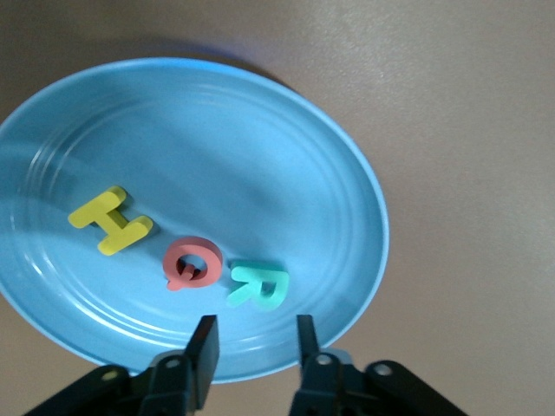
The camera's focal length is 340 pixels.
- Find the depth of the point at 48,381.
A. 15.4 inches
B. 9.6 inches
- B
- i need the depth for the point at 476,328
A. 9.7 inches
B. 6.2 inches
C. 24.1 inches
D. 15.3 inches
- A
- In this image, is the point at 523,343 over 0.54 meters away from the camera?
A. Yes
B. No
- B
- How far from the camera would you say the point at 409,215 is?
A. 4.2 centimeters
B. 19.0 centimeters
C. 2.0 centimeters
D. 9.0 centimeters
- B
